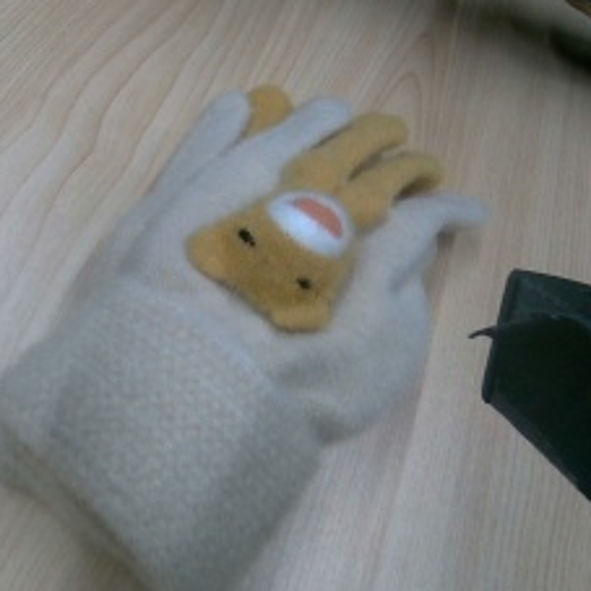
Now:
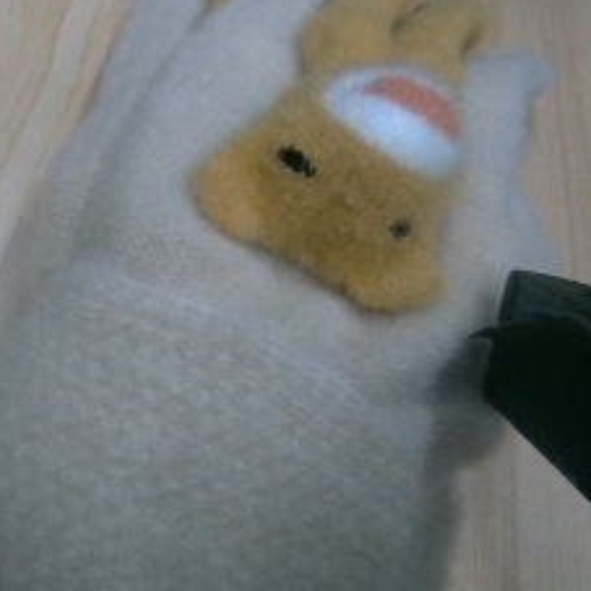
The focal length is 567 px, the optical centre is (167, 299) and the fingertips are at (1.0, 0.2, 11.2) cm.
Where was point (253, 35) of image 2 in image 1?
[257, 163]
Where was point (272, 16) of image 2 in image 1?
[272, 153]
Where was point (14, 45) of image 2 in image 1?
[109, 144]
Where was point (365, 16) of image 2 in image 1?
[329, 160]
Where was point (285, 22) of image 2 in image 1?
[279, 157]
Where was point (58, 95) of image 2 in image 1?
[131, 181]
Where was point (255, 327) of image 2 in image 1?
[205, 322]
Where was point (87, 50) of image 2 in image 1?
[156, 155]
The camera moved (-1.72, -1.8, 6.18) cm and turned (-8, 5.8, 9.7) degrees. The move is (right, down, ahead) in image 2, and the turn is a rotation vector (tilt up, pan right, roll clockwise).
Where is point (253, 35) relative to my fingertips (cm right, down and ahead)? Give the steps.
Same point in image 1: (257, 163)
Lens distortion: small
With the camera's turn undone = (257, 163) rotated by (8, -5.8, -9.7) degrees = (170, 69)
Disparity in x = 170 − 253 = -83 px
Pixels from centre = 170 − 167 = 3 px
Depth = (focal length × move right − pixels from centre × move ahead) ÷ disparity = (567 × (-1.72) − 3 × 6.18) ÷ (-83) = (-975.24 − 18.54) ÷ (-83) = -993.78 ÷ (-83) = 12.0 cm
Right of the camera = (x − centre x) × depth ÷ focal length = (253 − 167) × 12.0 ÷ 567 = 1.8 cm
Down from the camera = (y − centre y) × depth ÷ focal length = (35 − 299) × 12.0 ÷ 567 = -5.6 cm
From the fingertips = (right, down, depth) − fingertips = (1.8, -5.6, 12.0) − (1.0, 0.2, 11.2) = (0.8, -5.8, 0.8) cm
Between the fingers? no
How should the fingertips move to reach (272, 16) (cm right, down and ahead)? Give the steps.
Same point in image 1: (272, 153)
Lens distortion: small
With the camera's turn undone = (272, 153) rotated by (8, -5.8, -9.7) degrees = (184, 56)
Disparity in x = 184 − 272 = -88 px
Pixels from centre = 184 − 167 = 17 px
Depth = (focal length × move right − pixels from centre × move ahead) ÷ disparity = (567 × (-1.72) − 17 × 6.18) ÷ (-88) = (-975.24 − 105.06) ÷ (-88) = -1080.3 ÷ (-88) = 12.3 cm
Right of the camera = (x − centre x) × depth ÷ focal length = (272 − 167) × 12.3 ÷ 567 = 2.3 cm
Down from the camera = (y − centre y) × depth ÷ focal length = (16 − 299) × 12.3 ÷ 567 = -6.1 cm
From the fingertips = (right, down, depth) − fingertips = (2.3, -6.1, 12.3) − (1.0, 0.2, 11.2) = (1.3, -6.3, 1.1) cm
Between the fingers? no
